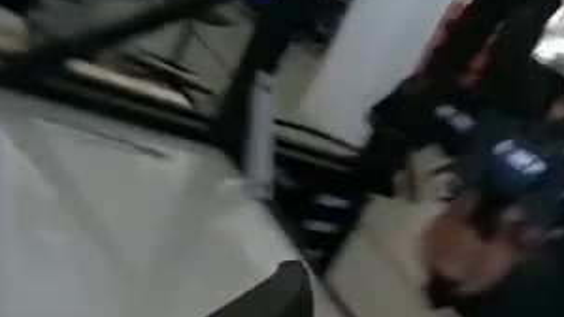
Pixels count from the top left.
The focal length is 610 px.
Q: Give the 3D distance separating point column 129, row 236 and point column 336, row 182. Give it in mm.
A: 401 millimetres
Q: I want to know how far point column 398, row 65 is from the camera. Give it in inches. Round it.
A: 167 inches
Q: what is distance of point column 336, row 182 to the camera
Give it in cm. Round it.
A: 83 centimetres
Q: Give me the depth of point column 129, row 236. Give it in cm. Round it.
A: 48 centimetres
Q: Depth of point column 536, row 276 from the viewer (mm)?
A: 508 millimetres
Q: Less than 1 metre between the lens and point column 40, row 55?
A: yes
